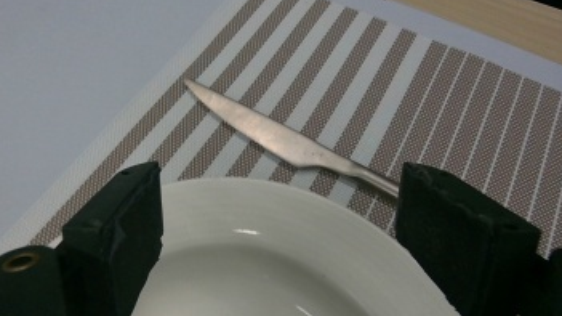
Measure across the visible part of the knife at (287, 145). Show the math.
True span ≈ 2.0 cm
Opposite edges: (281, 158), (295, 130)
Span in pixels = sqrt((295 - 281)^2 + (158 - 130)^2) = 31 px
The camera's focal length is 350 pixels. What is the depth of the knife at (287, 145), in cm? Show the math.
Depth = focal length * true span / span in pixels = 350 * 2.0 / 31 = 22.6 cm
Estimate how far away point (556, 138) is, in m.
0.21
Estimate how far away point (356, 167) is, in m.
0.20
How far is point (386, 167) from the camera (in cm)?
20.3
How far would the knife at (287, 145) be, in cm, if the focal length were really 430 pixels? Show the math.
Depth = focal length * true span / span in pixels = 430 * 2.0 / 31 = 27.7 cm
